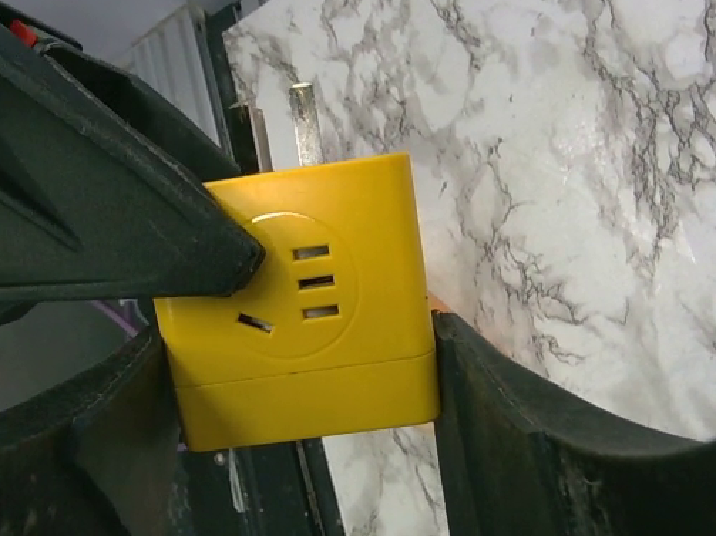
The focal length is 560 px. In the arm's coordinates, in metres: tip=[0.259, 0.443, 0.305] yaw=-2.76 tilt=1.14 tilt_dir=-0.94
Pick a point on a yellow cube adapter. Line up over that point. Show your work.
Yellow cube adapter: at (323, 349)
Spot straight below the gripper: (319, 322)
Error right in the image ≈ 0.016 m
Error up in the image ≈ -0.008 m
Image right, in the arm's axes = (cos(yaw), sin(yaw)) = (cos(-2.76), sin(-2.76)) = (-0.928, -0.372)
Image up, in the arm's axes = (-sin(yaw), cos(yaw)) = (0.372, -0.928)
Move = error right × image right + error up × image up = 0.016 × (-0.928, -0.372) + (-0.008) × (0.372, -0.928) = (-0.018, 0.001) m
Goal = tip + move = (0.259, 0.443) + (-0.018, 0.001) = (0.241, 0.444) m
Distance to move = √((-0.018)² + 0.001²) = 0.018 m
Lined up to begin with (within 0.02 m)? 0.018 < 0.02, so yes
